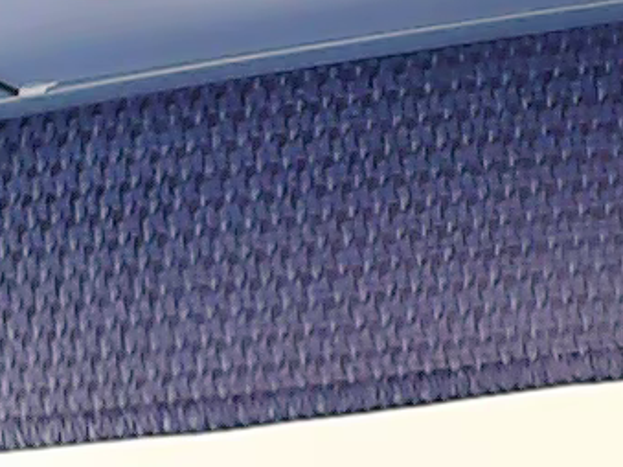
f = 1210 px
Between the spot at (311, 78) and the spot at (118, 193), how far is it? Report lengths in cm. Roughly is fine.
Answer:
I'd say 5 cm.
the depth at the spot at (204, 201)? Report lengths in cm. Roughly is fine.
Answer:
27 cm or so.
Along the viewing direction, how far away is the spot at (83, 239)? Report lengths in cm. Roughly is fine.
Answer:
The spot at (83, 239) sits about 28 cm away.
